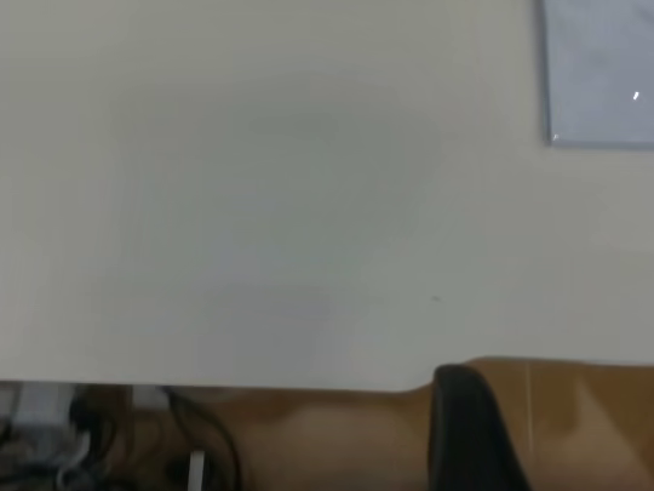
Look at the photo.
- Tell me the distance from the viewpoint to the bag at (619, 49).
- 52.1 centimeters
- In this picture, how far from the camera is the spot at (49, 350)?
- 45.6 centimeters
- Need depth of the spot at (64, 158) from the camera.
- 48.4 centimeters
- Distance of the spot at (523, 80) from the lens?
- 51.9 centimeters
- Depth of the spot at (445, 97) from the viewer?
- 51.3 centimeters
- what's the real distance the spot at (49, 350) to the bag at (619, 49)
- 42.8 centimeters
